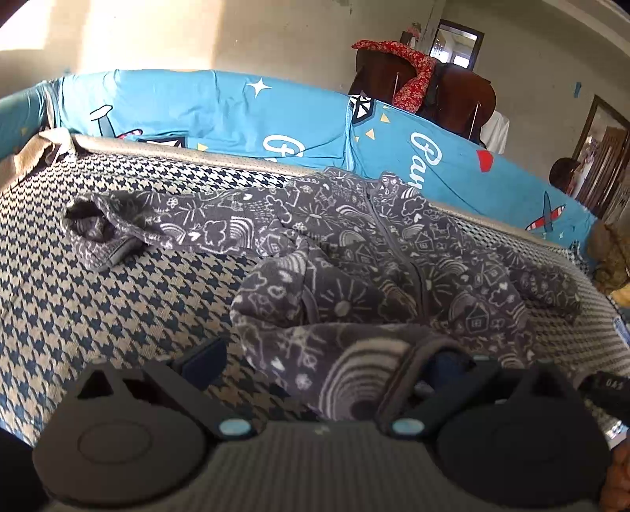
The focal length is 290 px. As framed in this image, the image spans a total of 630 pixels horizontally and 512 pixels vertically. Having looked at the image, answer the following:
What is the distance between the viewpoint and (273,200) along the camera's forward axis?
1.142ft

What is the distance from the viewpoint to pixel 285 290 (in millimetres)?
237

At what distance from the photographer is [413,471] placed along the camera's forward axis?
4.6 cm

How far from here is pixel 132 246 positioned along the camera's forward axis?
0.26m

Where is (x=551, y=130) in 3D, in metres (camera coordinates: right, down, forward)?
(2.900, -1.772, 2.502)

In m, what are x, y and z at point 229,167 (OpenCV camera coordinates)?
(-0.163, -0.187, 0.485)

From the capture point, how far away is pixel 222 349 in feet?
0.40

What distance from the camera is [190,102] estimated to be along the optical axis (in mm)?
449

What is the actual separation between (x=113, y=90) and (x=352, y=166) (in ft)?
1.74

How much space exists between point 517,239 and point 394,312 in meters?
0.58

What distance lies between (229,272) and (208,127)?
0.34 metres

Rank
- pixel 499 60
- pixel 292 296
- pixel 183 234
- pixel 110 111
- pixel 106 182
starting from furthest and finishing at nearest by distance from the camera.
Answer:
1. pixel 499 60
2. pixel 110 111
3. pixel 106 182
4. pixel 183 234
5. pixel 292 296

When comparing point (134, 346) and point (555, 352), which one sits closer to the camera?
point (134, 346)

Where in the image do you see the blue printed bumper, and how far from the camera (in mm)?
(221, 106), 463 mm

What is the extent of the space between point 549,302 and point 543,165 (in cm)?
364.7

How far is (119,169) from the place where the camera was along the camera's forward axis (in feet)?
1.29

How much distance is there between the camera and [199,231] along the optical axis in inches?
11.93

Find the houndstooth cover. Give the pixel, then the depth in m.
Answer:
(118,307), 0.222 m

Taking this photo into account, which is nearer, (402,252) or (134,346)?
(134,346)
